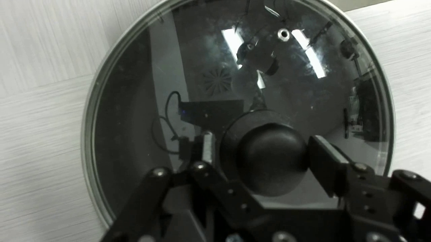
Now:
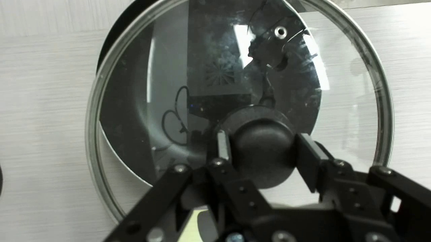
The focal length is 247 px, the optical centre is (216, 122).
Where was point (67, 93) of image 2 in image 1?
[32, 170]
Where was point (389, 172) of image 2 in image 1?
on the gripper
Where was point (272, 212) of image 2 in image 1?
on the gripper
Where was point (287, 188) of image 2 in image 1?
hidden
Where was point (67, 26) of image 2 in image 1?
[17, 84]
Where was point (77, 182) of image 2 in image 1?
out of view
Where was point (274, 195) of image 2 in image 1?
hidden
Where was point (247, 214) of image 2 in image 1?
on the gripper
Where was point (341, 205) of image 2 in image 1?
on the gripper
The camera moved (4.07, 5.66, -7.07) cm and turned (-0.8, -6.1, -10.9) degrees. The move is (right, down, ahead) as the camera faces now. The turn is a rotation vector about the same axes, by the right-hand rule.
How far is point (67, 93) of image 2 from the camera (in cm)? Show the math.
In image 1: (32, 170)
Lens distortion: small
Corrected for the turn = (32, 170) rotated by (0.8, 6.1, 10.9) degrees = (65, 133)
Parallax in y = 133 - 93 = 40 px
Pixels from centre = 133 - 122 = 11 px
Depth = (focal length · move down - pixels from centre · move ahead) / parallax = (247 · 5.66 - 11 · (-7.07)) / 40 = (1398.02 - (-77.77)) / 40 = 1475.79 / 40 = 36.9 cm
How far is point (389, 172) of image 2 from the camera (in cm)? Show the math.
In image 1: it moves with the camera, so can't triangulate
Depth by eye ≈ 11.7 cm
